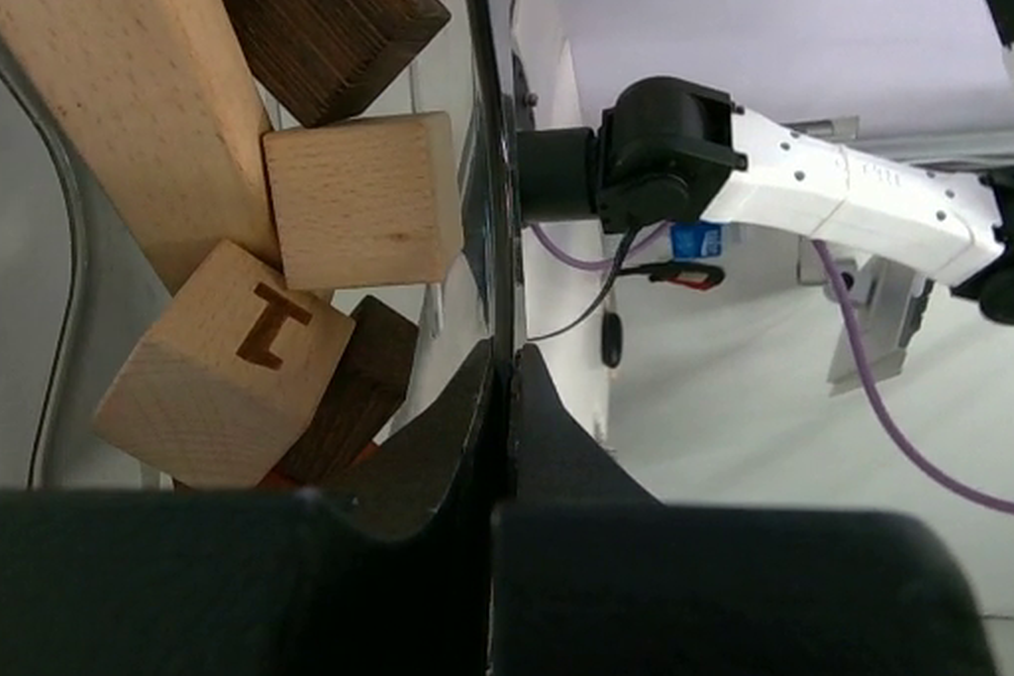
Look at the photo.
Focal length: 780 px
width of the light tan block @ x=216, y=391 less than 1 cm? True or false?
false
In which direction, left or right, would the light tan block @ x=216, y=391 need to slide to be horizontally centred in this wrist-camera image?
right
